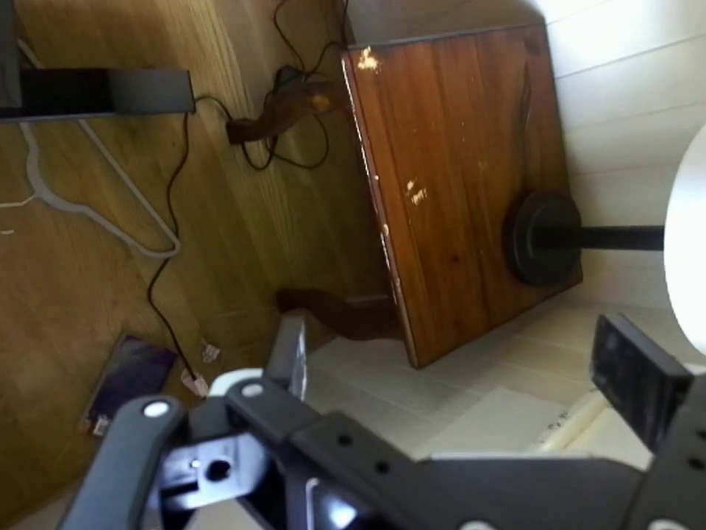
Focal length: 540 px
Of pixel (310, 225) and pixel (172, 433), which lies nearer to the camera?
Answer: pixel (172, 433)
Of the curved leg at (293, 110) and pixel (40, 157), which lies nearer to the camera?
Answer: curved leg at (293, 110)
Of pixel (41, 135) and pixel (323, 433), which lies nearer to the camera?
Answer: pixel (323, 433)
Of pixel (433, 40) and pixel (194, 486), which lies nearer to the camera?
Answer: pixel (194, 486)
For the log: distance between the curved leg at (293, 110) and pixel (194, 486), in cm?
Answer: 72.6
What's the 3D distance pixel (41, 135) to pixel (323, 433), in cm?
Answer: 101.6
